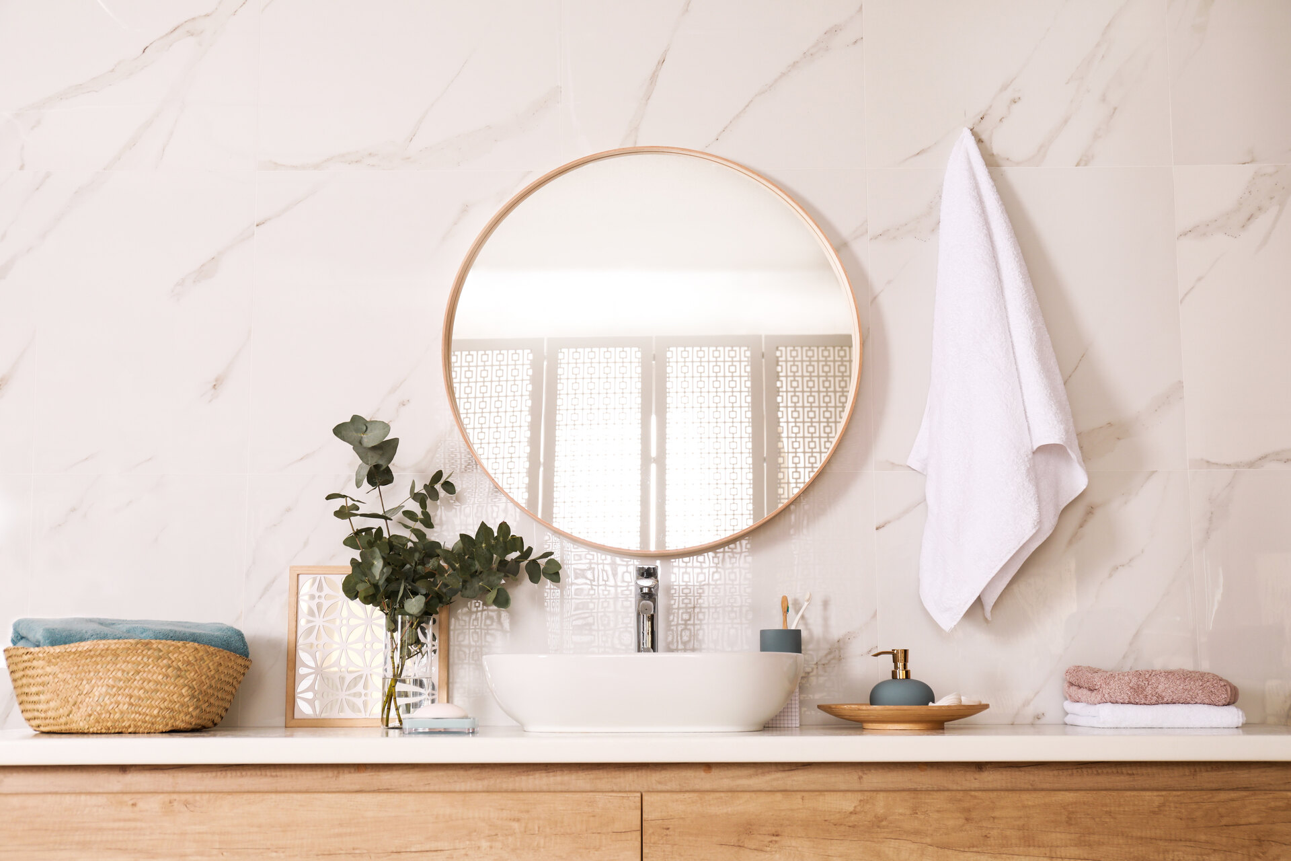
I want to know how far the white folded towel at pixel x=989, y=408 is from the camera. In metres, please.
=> Maybe 2.047 metres.
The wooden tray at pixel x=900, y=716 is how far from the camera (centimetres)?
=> Approximately 190.9 centimetres.
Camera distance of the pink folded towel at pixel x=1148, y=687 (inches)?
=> I'd say 75.9 inches.
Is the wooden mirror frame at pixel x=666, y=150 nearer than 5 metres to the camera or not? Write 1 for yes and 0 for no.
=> 1
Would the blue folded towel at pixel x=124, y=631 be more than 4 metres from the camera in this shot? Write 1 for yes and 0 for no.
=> 0
